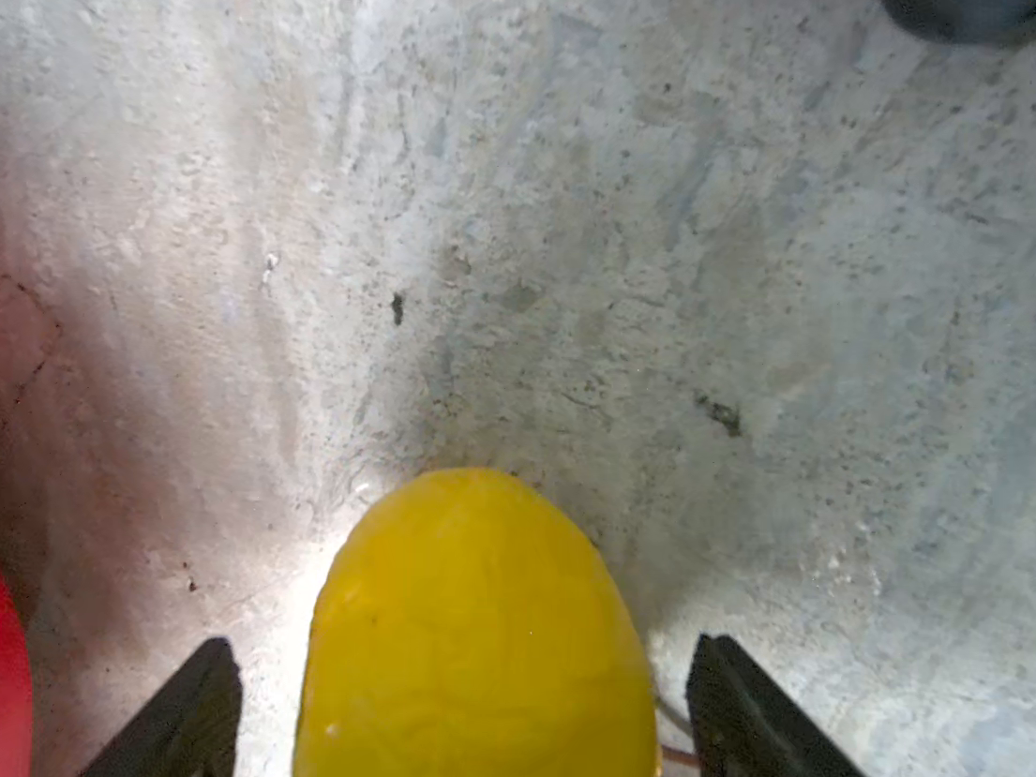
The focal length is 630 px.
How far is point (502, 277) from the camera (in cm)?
11.3
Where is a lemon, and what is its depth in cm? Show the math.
Pixel: (463, 567)
Endpoints: (305, 675), (650, 675)
Apparent size = 650 − 305 = 345 px
True size ≈ 4.4 cm
Depth = focal length × true size ÷ apparent size = 630 × 4.4 ÷ 345 = 8.0 cm
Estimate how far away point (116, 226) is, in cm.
13.0
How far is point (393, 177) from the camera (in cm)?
11.5
